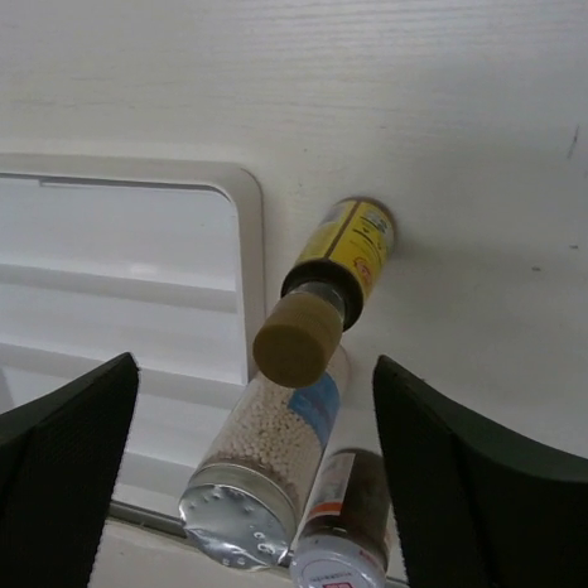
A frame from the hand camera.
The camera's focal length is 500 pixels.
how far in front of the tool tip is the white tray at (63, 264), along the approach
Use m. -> 0.186 metres
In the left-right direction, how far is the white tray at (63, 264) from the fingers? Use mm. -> 159 millimetres left
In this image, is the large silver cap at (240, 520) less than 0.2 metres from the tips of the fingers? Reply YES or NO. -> YES
